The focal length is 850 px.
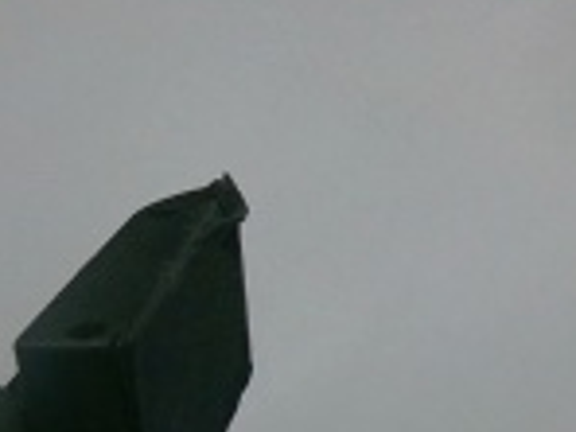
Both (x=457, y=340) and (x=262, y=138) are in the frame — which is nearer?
(x=457, y=340)

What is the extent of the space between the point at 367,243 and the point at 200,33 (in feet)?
0.479

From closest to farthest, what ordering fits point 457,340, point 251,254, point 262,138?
point 457,340 < point 251,254 < point 262,138

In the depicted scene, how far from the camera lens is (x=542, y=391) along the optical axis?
226mm

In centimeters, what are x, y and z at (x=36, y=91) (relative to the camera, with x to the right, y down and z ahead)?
(-9.4, -4.7, 35.3)

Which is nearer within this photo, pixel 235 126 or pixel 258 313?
pixel 258 313

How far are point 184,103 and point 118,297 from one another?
0.862 ft

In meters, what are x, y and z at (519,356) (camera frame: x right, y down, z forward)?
(0.067, 0.041, 0.236)

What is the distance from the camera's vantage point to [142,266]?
90mm

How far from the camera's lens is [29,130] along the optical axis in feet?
1.099

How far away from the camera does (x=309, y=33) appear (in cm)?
37.2

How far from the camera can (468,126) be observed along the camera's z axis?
1.038 ft

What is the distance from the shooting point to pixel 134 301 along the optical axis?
0.082 m

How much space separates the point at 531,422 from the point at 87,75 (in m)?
0.228

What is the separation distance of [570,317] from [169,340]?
0.189m

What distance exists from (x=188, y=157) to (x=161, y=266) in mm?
229

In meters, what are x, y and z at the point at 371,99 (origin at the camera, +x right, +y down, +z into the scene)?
(0.034, -0.045, 0.333)

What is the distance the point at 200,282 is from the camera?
92 millimetres

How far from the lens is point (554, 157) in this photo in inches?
11.81

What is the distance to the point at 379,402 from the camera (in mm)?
230

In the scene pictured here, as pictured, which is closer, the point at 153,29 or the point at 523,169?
the point at 523,169

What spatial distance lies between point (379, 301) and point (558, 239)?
0.212ft

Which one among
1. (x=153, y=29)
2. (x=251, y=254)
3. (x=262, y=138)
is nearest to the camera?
(x=251, y=254)
